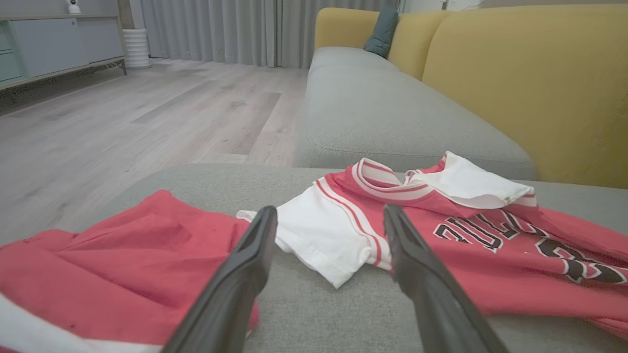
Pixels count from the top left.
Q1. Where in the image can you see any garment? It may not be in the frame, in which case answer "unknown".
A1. column 472, row 255

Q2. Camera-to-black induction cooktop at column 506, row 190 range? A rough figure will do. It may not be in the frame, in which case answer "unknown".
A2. unknown

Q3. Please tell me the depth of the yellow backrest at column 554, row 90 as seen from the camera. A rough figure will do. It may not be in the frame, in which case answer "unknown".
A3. ~603 mm

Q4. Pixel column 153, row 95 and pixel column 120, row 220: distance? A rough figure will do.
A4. ~2180 mm

